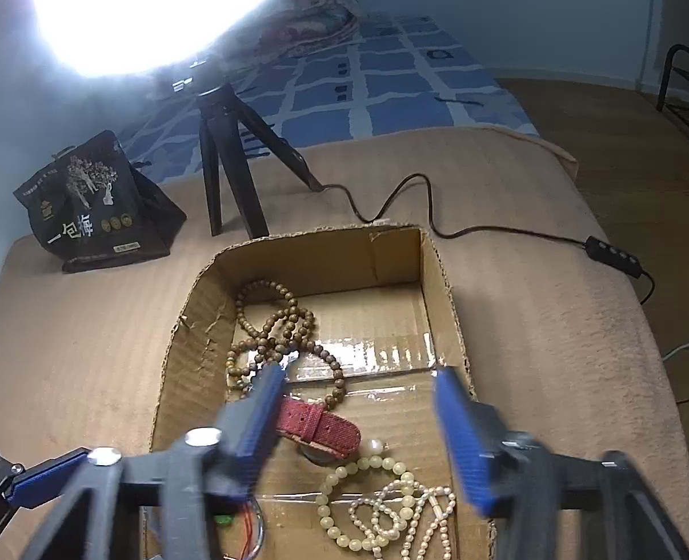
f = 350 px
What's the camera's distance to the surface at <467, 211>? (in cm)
Roughly 32.5 cm.
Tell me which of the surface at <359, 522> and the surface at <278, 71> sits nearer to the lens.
The closer one is the surface at <359, 522>.
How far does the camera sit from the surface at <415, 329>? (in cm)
About 25.0 cm from the camera.
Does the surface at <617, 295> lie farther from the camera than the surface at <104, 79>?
no
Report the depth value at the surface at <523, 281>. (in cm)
Close to 26.3 cm.
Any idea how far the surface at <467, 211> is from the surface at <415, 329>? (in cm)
Just about 14.5 cm.
